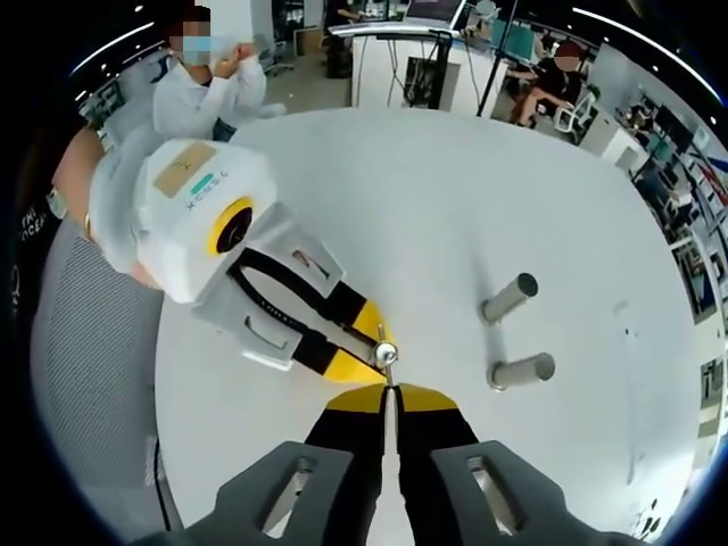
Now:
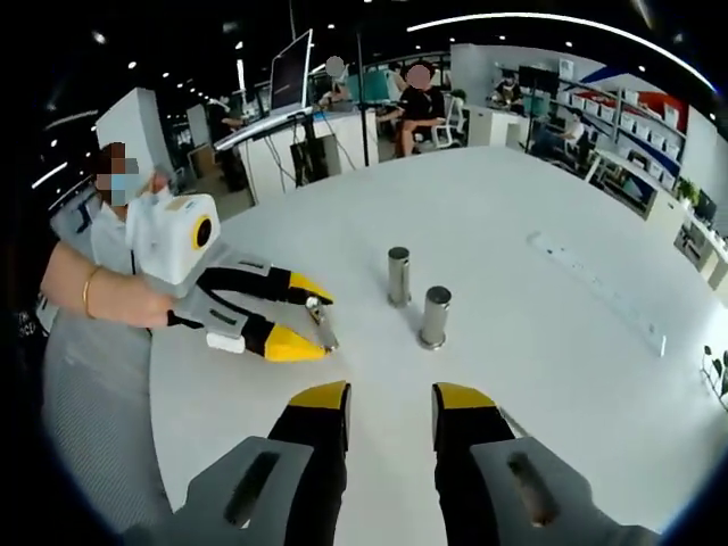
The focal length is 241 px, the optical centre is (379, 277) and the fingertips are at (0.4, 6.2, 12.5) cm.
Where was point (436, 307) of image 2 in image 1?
[534, 379]
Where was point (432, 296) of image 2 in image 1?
[539, 367]
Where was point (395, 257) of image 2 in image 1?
[522, 288]
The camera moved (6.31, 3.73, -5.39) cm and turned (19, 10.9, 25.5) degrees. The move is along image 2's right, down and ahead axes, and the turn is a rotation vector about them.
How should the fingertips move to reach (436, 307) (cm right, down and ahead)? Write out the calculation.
Match in image 1: (534, 379)
Lens distortion: too large to triangulate
Depth by eye: about 17.7 cm
Right of the camera = (x - centre x) * depth / focal length = (436 - 379) * 17.7 / 241 = 4.2 cm
Down from the camera = (y - centre y) * depth / focal length = (307 - 277) * 17.7 / 241 = 2.2 cm
From the fingertips = (right, down, depth) - fingertips = (4.2, 2.2, 17.7) - (0.4, 6.2, 12.5) = (3.8, -4.0, 5.2) cm
Between the fingers? no
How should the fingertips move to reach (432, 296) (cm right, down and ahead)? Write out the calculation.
Match in image 1: (539, 367)
Lens distortion: too large to triangulate
Depth by eye: about 17.9 cm
Right of the camera = (x - centre x) * depth / focal length = (432 - 379) * 17.9 / 241 = 3.9 cm
Down from the camera = (y - centre y) * depth / focal length = (296 - 277) * 17.9 / 241 = 1.4 cm
From the fingertips = (right, down, depth) - fingertips = (3.9, 1.4, 17.9) - (0.4, 6.2, 12.5) = (3.5, -4.8, 5.4) cm
Between the fingers? no
